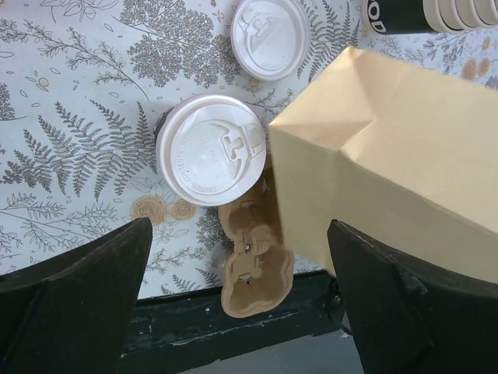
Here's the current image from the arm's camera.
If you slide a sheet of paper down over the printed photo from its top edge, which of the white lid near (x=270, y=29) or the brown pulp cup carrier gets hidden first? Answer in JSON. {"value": "the white lid"}
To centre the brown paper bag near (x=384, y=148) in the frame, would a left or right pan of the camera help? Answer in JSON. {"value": "right"}
